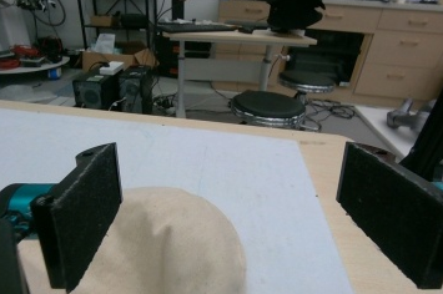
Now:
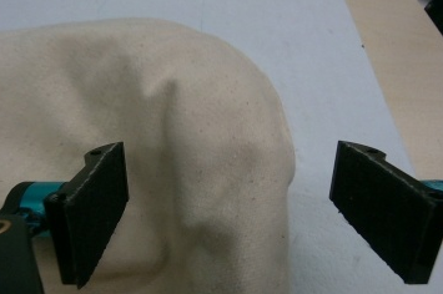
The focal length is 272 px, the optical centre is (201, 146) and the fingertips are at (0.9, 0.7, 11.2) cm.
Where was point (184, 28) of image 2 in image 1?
[181, 193]
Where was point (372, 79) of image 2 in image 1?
[322, 220]
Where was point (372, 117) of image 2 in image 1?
[321, 250]
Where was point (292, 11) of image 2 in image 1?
[264, 172]
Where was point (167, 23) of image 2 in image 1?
[172, 191]
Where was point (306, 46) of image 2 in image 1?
[273, 197]
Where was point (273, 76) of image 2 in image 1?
[246, 220]
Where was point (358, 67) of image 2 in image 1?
[312, 212]
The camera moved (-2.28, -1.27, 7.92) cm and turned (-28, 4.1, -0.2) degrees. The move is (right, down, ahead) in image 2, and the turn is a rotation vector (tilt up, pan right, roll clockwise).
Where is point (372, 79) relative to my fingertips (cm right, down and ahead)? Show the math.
Match in image 1: (322, 220)
Lens distortion: small
Without the rotation = (322, 220) rotated by (28, -4.1, 0.2) degrees = (298, 84)
Shift in x = 298 - 372 = -74 px
Pixels from centre = 298 - 201 = 97 px
Depth = (focal length × move right - pixels from centre × move ahead) / shift = (272 × (-2.28) - 97 × 7.92) / (-74) = (-620.16 - 768.24) / (-74) = -1388.4 / (-74) = 18.8 cm
Right of the camera ≈ 12.0 cm
Down from the camera ≈ -4.7 cm
From the fingertips = (right, down, depth) - fingertips = (12.0, -4.7, 18.8) - (0.9, 0.7, 11.2) = (11.1, -5.4, 7.6) cm
Would the fingertips close on that exact spot? no
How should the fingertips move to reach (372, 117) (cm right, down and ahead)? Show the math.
Match in image 1: (321, 250)
Lens distortion: small
Without the rotation = (321, 250) rotated by (28, -4.1, 0.2) degrees = (292, 112)
Shift in x = 292 - 372 = -80 px
Pixels from centre = 292 - 201 = 91 px
Depth = (focal length × move right - pixels from centre × move ahead) / shift = (272 × (-2.28) - 91 × 7.92) / (-80) = (-620.16 - 720.72) / (-80) = -1340.88 / (-80) = 16.8 cm
Right of the camera = (x - centre x) × depth / focal length = (372 - 201) × 16.8 / 272 = 10.6 cm
Down from the camera = (y - centre y) × depth / focal length = (117 - 146) × 16.8 / 272 = -1.8 cm
From the fingertips = (right, down, depth) - fingertips = (10.6, -1.8, 16.8) - (0.9, 0.7, 11.2) = (9.7, -2.5, 5.6) cm
Would the fingertips close on that exact spot? no
